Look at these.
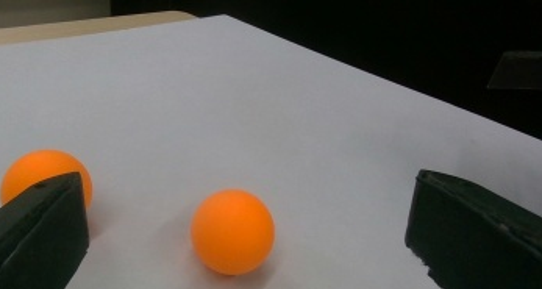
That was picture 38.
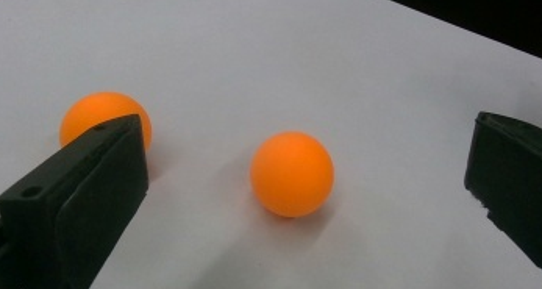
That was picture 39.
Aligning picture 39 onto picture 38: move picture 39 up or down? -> Down
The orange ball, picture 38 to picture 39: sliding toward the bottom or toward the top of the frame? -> Toward the top
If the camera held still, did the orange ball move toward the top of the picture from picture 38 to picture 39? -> Yes
